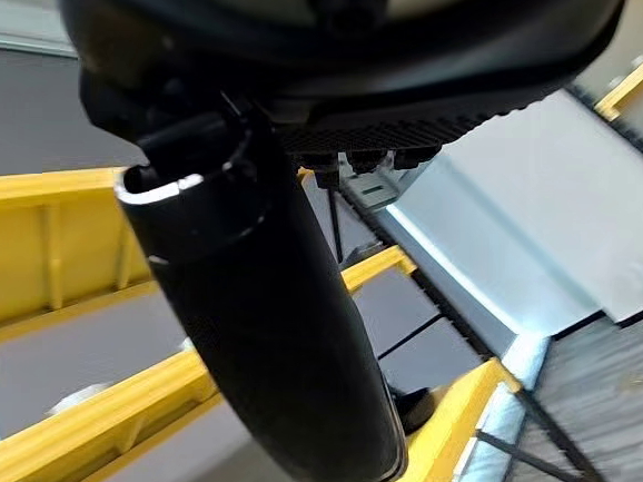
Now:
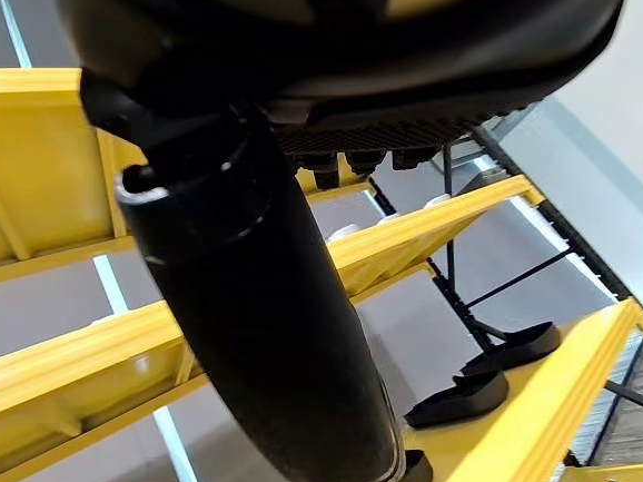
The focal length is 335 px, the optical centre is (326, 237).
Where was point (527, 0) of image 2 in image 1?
on the gripper
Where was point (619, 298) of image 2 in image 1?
[484, 359]
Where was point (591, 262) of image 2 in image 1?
[459, 325]
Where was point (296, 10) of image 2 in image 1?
on the gripper
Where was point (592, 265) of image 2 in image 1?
[460, 328]
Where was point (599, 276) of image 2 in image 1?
[466, 338]
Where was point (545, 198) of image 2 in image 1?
[417, 267]
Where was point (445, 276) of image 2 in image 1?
hidden
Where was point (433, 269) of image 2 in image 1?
hidden
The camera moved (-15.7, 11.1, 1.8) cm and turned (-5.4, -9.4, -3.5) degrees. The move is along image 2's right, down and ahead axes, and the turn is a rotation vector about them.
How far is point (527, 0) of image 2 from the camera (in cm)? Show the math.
In image 1: it moves with the camera, so can't triangulate
Depth ~ 4.3 cm
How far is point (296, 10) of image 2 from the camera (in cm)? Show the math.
In image 1: it moves with the camera, so can't triangulate
Depth ~ 4.5 cm
